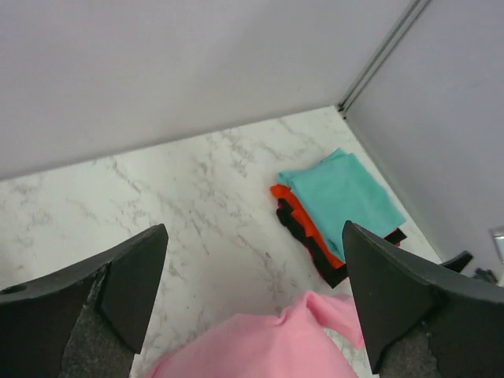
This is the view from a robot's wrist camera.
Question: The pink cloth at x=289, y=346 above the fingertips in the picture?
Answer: No.

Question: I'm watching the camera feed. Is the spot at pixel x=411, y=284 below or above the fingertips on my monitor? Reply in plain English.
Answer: The spot at pixel x=411, y=284 appears below the fingertips in the camera image.

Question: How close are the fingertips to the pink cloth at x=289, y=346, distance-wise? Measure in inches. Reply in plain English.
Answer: 12.1 inches, roughly.

